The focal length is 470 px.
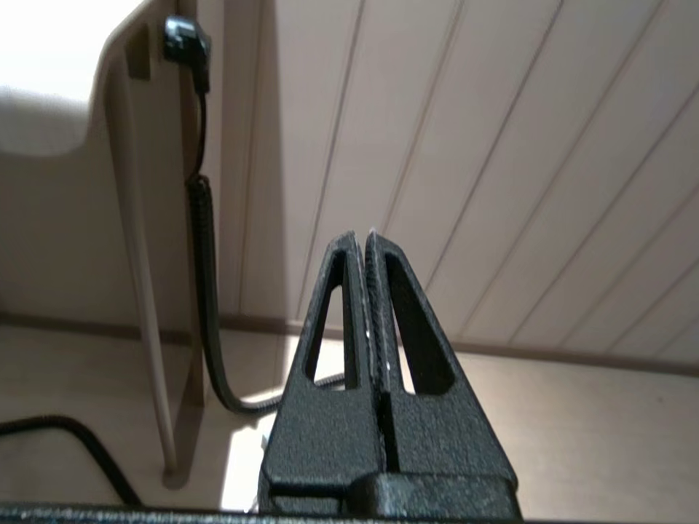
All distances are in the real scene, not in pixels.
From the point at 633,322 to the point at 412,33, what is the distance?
2.889 ft

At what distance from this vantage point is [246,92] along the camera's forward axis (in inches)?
26.61

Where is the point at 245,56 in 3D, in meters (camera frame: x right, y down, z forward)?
(-0.144, -0.284, 0.636)

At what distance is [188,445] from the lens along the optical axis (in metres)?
0.88

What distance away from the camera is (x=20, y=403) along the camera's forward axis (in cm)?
86.3

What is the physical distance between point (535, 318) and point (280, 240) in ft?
2.04

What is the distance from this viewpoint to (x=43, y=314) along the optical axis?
0.93m

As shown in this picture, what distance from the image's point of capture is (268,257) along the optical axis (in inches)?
37.04

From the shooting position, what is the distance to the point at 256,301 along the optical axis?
1.05 meters

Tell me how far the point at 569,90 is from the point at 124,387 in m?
0.95

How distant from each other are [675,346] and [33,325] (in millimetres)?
1512

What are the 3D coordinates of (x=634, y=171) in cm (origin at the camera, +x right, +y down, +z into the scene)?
(47.4, -15.2, 80.4)

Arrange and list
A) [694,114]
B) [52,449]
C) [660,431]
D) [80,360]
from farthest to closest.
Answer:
[660,431], [80,360], [52,449], [694,114]

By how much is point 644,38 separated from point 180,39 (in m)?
0.61

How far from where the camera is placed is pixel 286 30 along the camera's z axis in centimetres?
61.4

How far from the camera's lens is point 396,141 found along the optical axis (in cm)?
74.6

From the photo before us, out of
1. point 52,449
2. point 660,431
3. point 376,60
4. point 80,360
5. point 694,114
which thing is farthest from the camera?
point 660,431

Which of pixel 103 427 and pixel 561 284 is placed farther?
pixel 561 284

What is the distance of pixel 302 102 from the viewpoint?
0.69m

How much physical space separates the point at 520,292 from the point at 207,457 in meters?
0.73

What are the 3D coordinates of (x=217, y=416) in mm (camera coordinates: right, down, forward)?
(-266, 309, 922)

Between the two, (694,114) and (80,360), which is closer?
(694,114)

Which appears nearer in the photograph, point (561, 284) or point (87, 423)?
point (87, 423)
